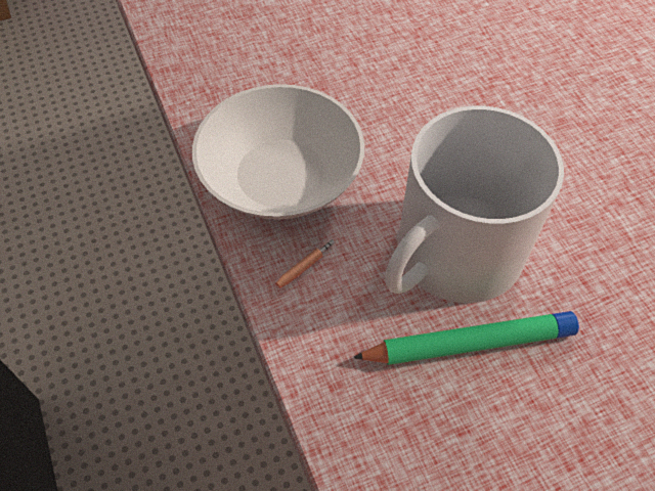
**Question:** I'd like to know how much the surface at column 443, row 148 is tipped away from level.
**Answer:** ~90 deg

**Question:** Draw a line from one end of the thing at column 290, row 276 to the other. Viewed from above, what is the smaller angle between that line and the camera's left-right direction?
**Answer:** ~44 deg

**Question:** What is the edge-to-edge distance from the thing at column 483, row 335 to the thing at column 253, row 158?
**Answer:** ~10 centimetres

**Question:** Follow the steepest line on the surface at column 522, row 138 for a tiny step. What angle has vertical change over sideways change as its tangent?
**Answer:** ~90 deg

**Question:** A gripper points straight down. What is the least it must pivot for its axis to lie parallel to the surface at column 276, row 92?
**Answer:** ~25 deg

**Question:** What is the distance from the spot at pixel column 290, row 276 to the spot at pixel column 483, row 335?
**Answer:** ~13 centimetres

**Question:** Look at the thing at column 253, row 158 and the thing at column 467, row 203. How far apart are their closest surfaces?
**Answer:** ~4 centimetres

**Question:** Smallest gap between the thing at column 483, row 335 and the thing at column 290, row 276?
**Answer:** ~7 centimetres

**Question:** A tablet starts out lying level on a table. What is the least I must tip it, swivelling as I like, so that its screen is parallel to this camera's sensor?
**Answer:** ~33 deg

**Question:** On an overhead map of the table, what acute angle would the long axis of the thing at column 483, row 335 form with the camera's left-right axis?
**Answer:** ~10 deg

